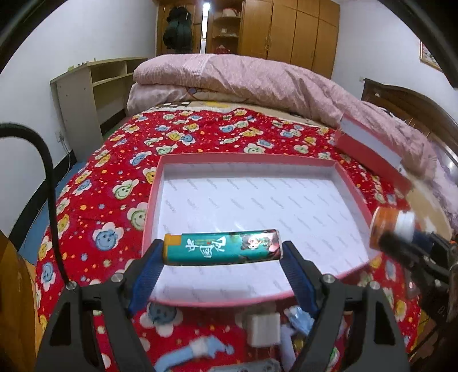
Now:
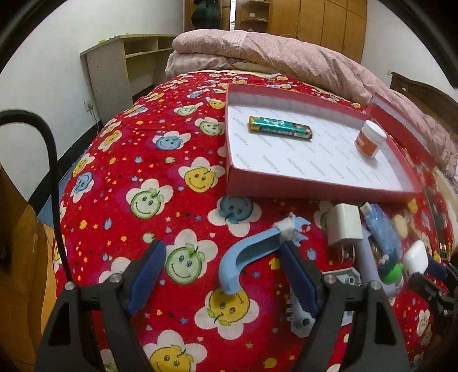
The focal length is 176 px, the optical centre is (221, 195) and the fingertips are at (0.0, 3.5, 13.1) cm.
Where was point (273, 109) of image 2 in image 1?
[212, 177]
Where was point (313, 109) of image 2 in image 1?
[260, 167]
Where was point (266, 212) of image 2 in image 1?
[187, 318]
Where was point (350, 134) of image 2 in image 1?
[305, 190]
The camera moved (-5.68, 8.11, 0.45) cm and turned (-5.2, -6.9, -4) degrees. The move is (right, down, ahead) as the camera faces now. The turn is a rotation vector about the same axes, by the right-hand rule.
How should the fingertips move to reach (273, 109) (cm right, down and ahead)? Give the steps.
Match in image 1: (212, 177)
Lens distortion: too large to triangulate
Estimated depth ≈ 22.8 cm
Right of the camera ≈ 7.7 cm
Down from the camera ≈ -12.6 cm
From the fingertips = (right, down, depth) − fingertips = (7.7, -12.6, 22.8) − (0.0, 3.5, 13.1) = (7.7, -16.1, 9.7) cm
Would the fingertips close on that exact spot? no
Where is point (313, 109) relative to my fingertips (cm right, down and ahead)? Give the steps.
Match in image 1: (260, 167)
Lens distortion: too large to triangulate
Estimated depth ≈ 22.6 cm
Right of the camera ≈ 14.6 cm
Down from the camera ≈ -13.6 cm
From the fingertips = (right, down, depth) − fingertips = (14.6, -13.6, 22.6) − (0.0, 3.5, 13.1) = (14.6, -17.1, 9.5) cm
Would the fingertips close on that exact spot? no
